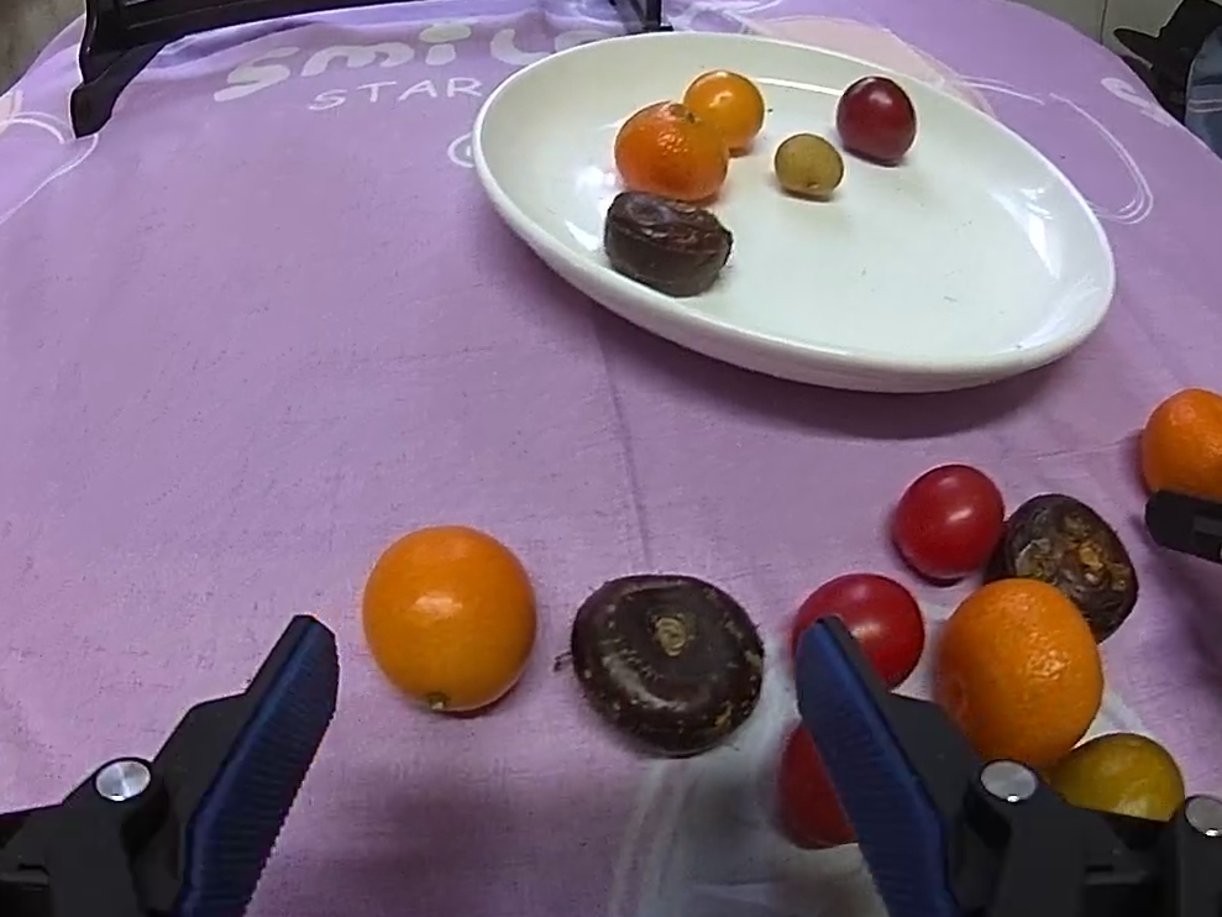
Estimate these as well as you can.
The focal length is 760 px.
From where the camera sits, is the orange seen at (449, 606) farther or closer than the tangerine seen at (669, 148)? closer
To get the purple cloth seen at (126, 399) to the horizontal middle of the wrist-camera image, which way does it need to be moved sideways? right
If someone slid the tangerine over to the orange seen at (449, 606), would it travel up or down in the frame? down
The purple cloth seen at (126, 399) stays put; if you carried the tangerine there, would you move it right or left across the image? left
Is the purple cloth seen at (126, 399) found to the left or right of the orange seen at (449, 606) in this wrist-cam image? left
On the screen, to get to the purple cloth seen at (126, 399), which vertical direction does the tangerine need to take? down
